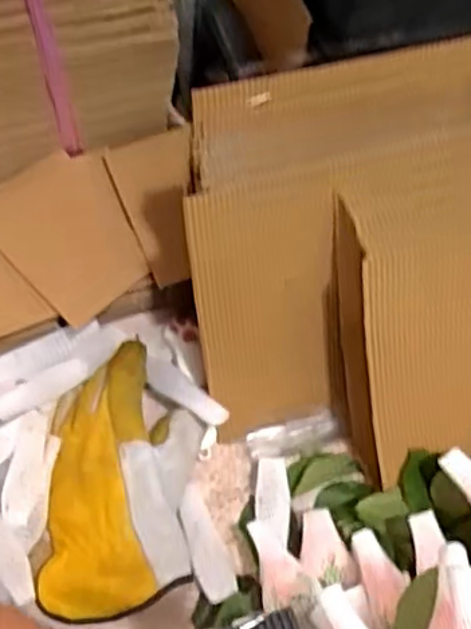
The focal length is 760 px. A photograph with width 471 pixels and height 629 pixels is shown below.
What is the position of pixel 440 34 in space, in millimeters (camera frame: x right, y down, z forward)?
(119, -162, 466)

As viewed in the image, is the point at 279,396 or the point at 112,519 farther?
the point at 279,396

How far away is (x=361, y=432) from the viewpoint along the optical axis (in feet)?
1.850

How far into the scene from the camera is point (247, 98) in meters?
0.454

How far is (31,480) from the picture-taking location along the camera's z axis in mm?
514

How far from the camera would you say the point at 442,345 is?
53.8 centimetres

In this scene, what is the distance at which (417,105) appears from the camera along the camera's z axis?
0.475 meters

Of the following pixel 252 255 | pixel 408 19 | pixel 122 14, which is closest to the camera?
pixel 408 19

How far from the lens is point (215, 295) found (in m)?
0.543

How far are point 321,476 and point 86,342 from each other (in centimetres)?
20.8

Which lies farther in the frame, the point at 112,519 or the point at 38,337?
the point at 38,337

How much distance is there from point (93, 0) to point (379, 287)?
0.285 m

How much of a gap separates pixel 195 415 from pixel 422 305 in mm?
174

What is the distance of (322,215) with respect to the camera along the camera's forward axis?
1.574 ft

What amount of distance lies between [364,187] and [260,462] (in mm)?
207

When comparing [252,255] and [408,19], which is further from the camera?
[252,255]

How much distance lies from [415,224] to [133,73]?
0.262 metres

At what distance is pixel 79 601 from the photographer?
490mm

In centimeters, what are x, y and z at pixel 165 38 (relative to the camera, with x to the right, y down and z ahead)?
(-5.4, -20.9, 59.7)

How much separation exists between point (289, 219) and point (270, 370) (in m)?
0.158

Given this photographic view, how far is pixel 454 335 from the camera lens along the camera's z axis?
0.536 m

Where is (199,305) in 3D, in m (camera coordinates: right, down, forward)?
(-0.026, -0.006, 0.554)

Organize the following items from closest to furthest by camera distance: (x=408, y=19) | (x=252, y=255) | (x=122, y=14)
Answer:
(x=408, y=19)
(x=252, y=255)
(x=122, y=14)
